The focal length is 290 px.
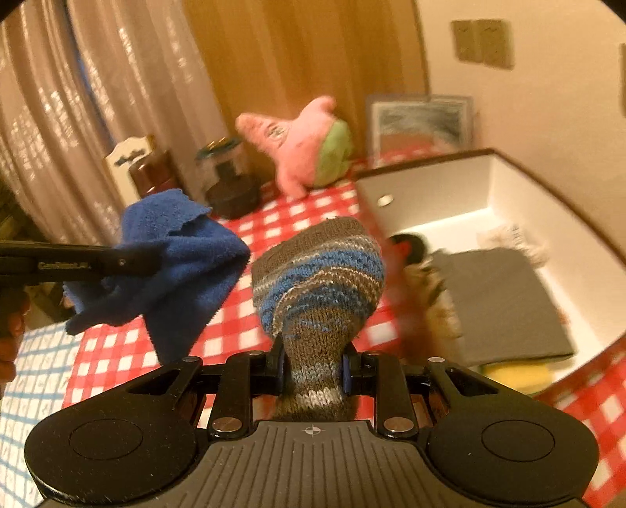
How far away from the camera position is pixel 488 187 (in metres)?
0.410

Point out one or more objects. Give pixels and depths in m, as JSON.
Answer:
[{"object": "grey folded cloth", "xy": [505, 301], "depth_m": 0.266}, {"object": "striped knit sock", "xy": [317, 274], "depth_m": 0.134}, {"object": "open white-lined box", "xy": [430, 188], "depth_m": 0.404}, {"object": "pink star plush", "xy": [297, 145], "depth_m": 0.534}]

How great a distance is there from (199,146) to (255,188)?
1038 millimetres

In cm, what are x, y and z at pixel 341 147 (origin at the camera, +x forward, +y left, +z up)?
(56.1, -6.1, 25.3)

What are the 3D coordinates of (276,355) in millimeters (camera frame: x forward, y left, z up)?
(100, 13, -30)

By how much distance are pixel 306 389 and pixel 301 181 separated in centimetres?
53.9

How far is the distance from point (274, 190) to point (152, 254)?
525 mm

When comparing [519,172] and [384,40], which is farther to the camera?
[384,40]

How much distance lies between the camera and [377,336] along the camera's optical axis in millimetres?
324

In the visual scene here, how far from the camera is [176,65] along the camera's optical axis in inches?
41.52

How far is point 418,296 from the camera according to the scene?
206 millimetres

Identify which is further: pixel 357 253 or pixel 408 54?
pixel 408 54

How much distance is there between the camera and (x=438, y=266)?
0.334 meters

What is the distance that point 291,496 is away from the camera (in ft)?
0.124

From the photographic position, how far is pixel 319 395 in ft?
0.299

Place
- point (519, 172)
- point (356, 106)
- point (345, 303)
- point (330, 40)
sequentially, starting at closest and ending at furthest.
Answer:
point (345, 303) → point (519, 172) → point (330, 40) → point (356, 106)

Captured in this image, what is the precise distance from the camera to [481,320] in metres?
0.259

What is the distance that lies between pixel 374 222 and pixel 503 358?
0.193m
